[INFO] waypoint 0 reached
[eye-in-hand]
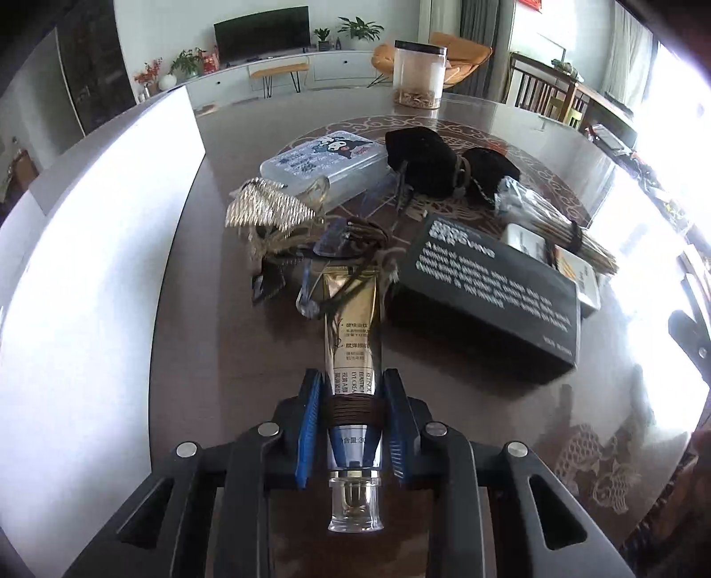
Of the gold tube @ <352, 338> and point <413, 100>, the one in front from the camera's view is the gold tube @ <352, 338>.
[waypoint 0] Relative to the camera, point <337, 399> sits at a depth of 4.2 inches.
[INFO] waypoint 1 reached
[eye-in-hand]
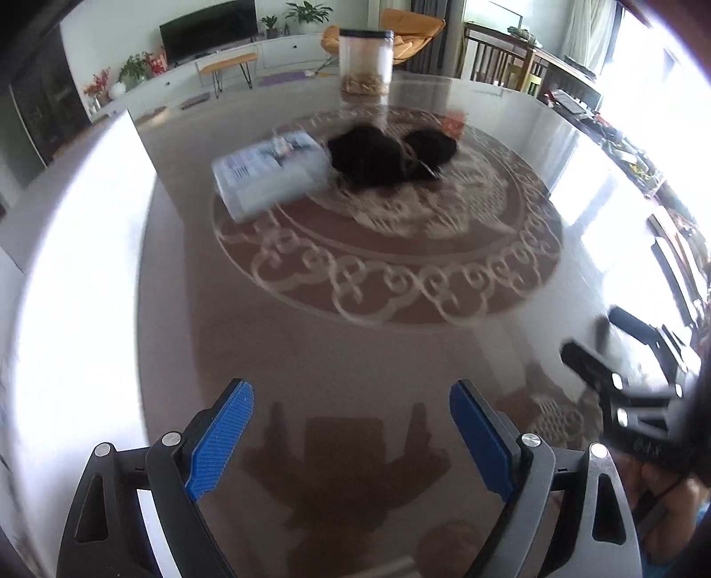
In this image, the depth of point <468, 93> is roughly 16.5 inches.
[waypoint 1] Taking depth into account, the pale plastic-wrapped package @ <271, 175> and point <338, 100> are 10.9 inches apart.
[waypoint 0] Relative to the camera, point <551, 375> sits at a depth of 5.1 inches.
